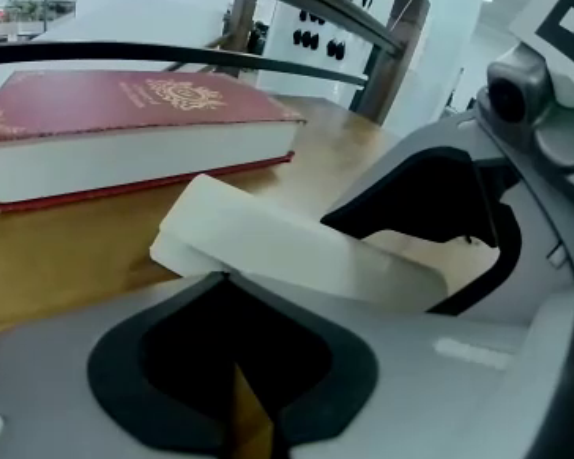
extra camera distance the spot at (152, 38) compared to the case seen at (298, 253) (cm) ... 103.4
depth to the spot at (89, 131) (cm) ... 9.4
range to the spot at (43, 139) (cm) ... 7.7
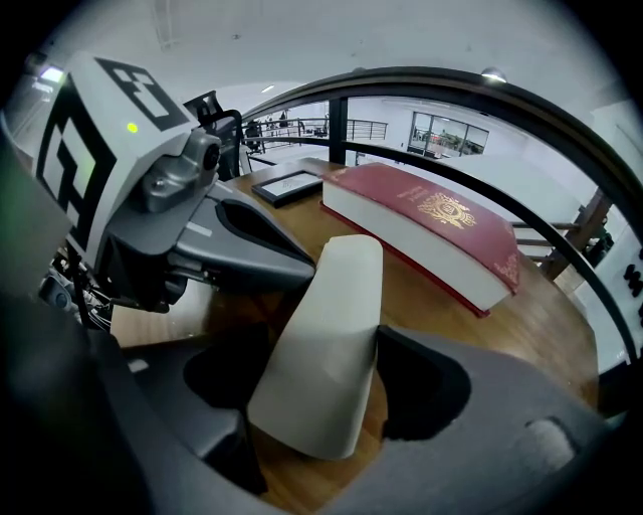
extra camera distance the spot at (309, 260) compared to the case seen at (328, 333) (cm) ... 4.0
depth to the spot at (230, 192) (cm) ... 10.8
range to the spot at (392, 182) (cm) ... 20.4
